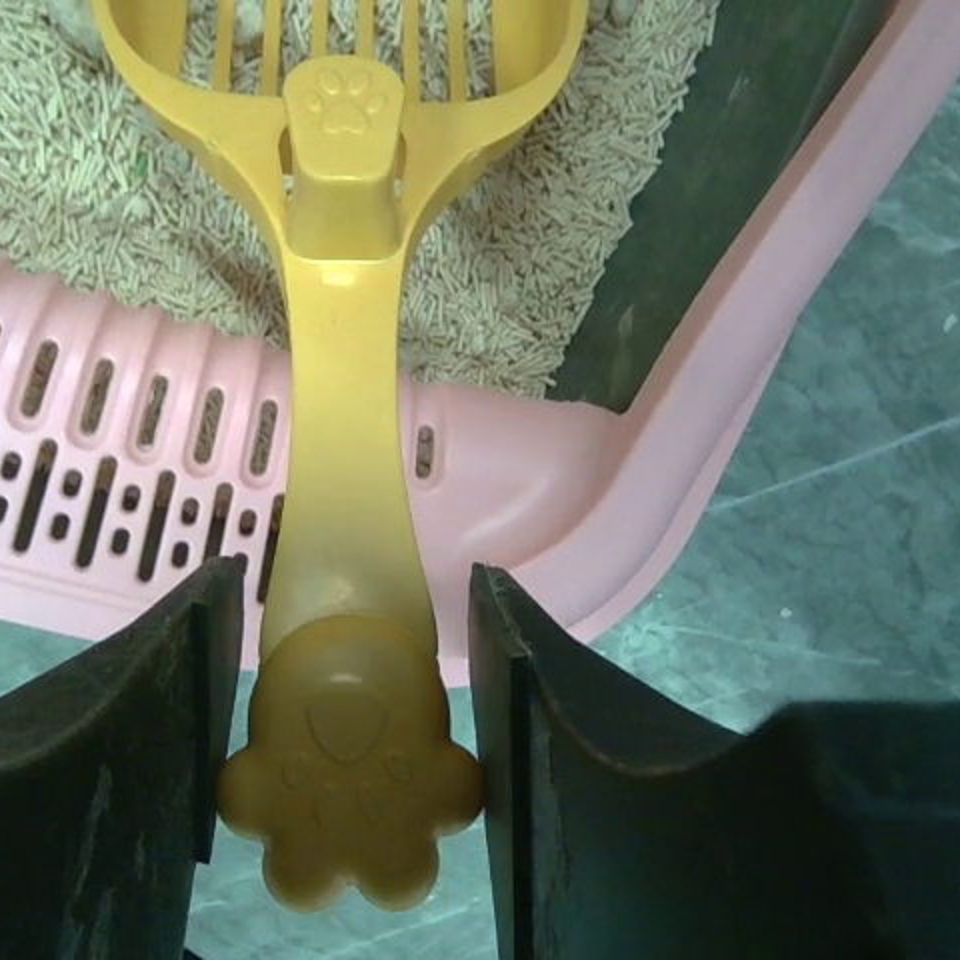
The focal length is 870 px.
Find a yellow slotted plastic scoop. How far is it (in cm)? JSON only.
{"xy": [351, 781], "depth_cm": 12.1}
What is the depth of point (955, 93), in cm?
24.7
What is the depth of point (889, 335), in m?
0.271
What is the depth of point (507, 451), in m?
0.199
